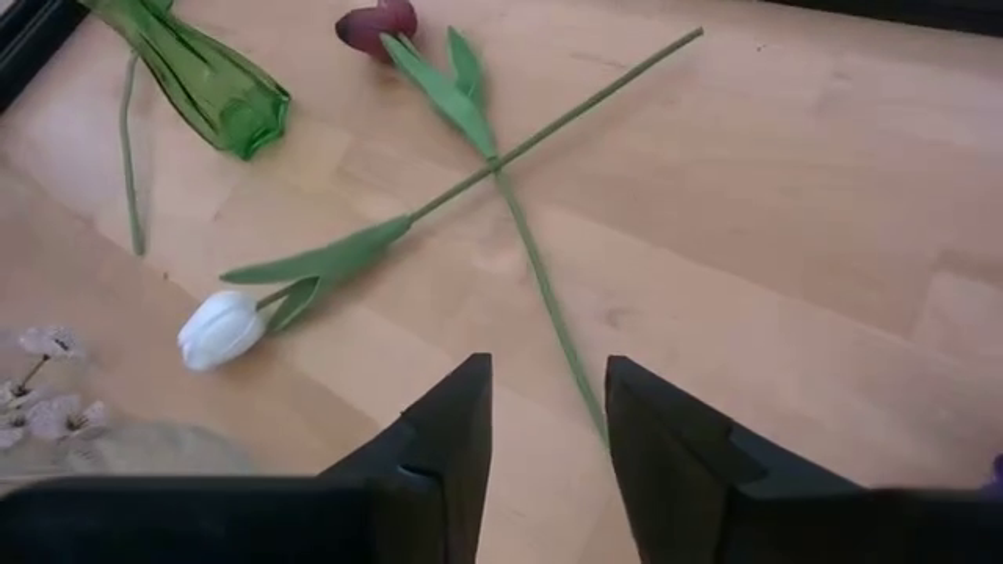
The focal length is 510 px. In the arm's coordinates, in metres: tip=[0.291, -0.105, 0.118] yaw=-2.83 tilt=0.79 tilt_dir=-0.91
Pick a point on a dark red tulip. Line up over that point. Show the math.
Dark red tulip: at (378, 24)
Spot straight below the gripper: (622, 428)
Error right in the image ≈ -0.127 m
Error up in the image ≈ 0.245 m
Image right, in the arm's axes = (cos(yaw), sin(yaw)) = (cos(-2.83), sin(-2.83)) = (-0.952, -0.307)
Image up, in the arm's axes = (-sin(yaw), cos(yaw)) = (0.307, -0.952)
Move = error right * image right + error up * image up = -0.127 * (-0.952, -0.307) + 0.245 * (0.307, -0.952) = (0.196, -0.194) m
Goal = tip + move = (0.291, -0.105) + (0.196, -0.194) = (0.487, -0.299) m
Length of the move = sqrt(0.196^2 + (-0.194)^2) = 0.276 m
Lined up before the move (within 0.02 m)? 0.276 >= 0.02, so no
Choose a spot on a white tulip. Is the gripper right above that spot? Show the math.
White tulip: at (221, 331)
Spot straight below the gripper: (622, 428)
Error right in the image ≈ -0.198 m
Error up in the image ≈ 0.050 m
Image right, in the arm's axes = (cos(yaw), sin(yaw)) = (cos(-2.83), sin(-2.83)) = (-0.952, -0.307)
Image up, in the arm's axes = (-sin(yaw), cos(yaw)) = (0.307, -0.952)
Move = error right * image right + error up * image up = -0.198 * (-0.952, -0.307) + 0.050 * (0.307, -0.952) = (0.204, 0.013) m
Goal = tip + move = (0.291, -0.105) + (0.204, 0.013) = (0.495, -0.092) m
Length of the move = sqrt(0.204^2 + 0.013^2) = 0.204 m
Lined up (within 0.02 m)? 0.204 >= 0.02, so no
